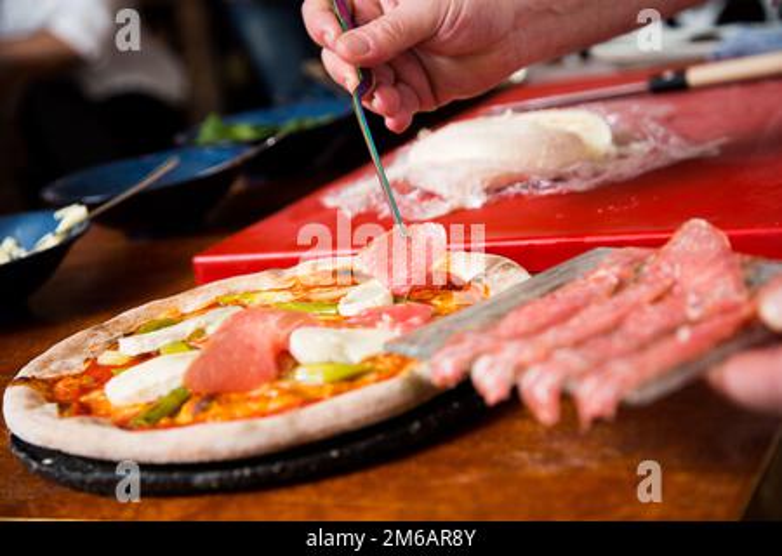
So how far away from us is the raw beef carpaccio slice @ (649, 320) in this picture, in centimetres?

Approximately 74.2 cm.

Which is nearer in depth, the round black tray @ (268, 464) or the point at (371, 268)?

The closer one is the round black tray @ (268, 464).

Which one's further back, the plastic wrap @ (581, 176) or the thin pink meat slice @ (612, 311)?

Looks like the plastic wrap.

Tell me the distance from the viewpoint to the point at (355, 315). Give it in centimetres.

Somewhere near 89.8 cm.

